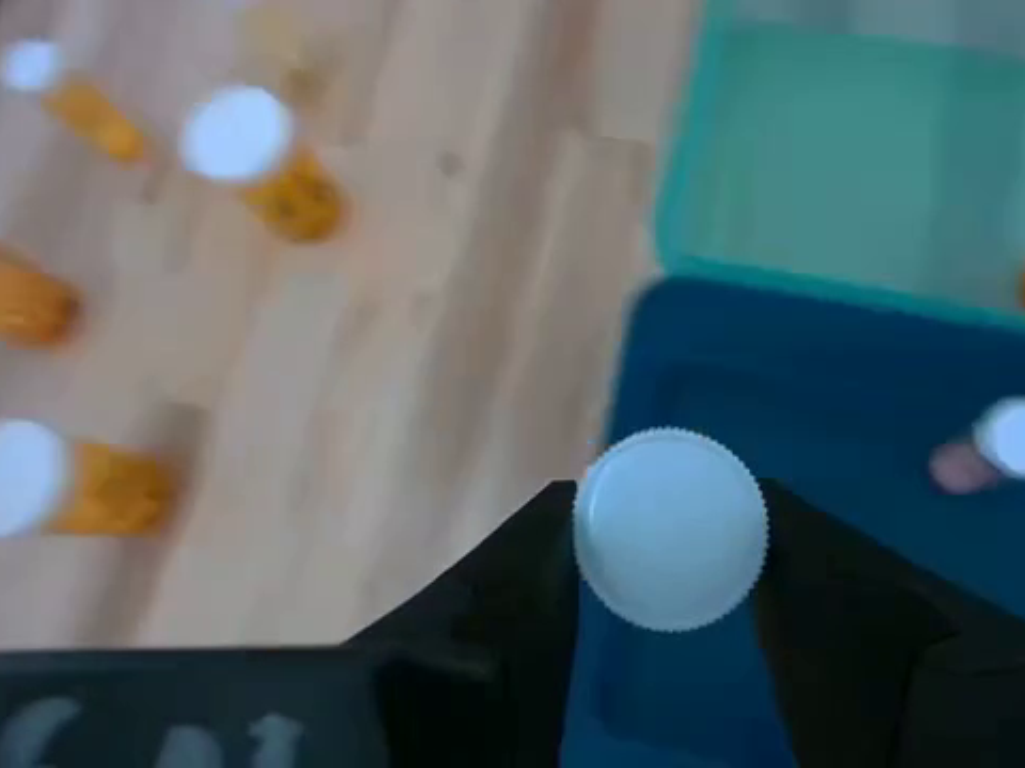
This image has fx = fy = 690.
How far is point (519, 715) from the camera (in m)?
0.064
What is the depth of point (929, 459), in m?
0.293
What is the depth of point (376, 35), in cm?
37.3
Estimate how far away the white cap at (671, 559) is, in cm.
8.6
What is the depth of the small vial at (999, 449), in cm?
23.9
